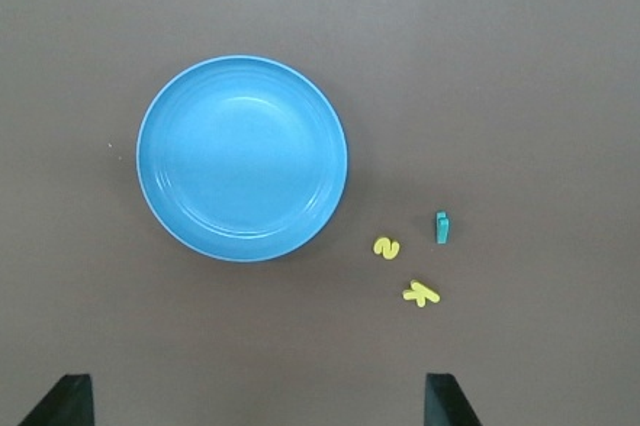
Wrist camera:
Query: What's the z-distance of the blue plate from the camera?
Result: The camera sees the blue plate at a depth of 0.549 metres.
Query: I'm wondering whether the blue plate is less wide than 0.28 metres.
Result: yes
